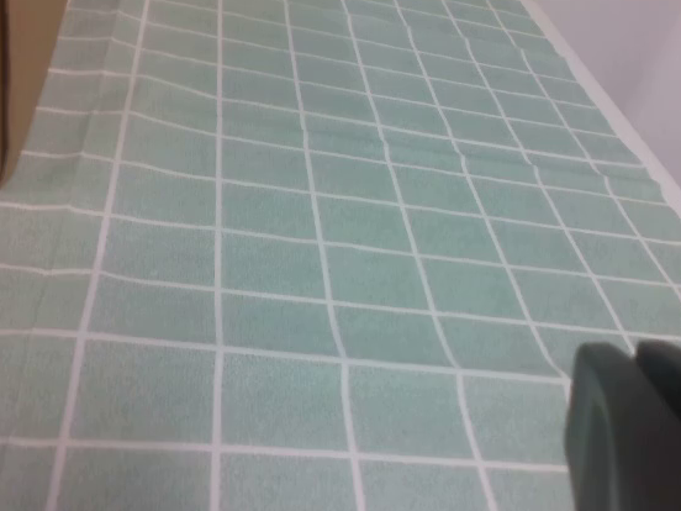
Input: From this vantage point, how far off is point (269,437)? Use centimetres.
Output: The distance between the lens and point (269,437) is 26.5 centimetres.
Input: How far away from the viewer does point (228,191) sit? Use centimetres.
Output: Relative to the camera, point (228,191) sits at a depth of 36.5 centimetres.
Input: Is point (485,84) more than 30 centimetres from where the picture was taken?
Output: yes
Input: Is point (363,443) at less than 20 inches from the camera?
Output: yes
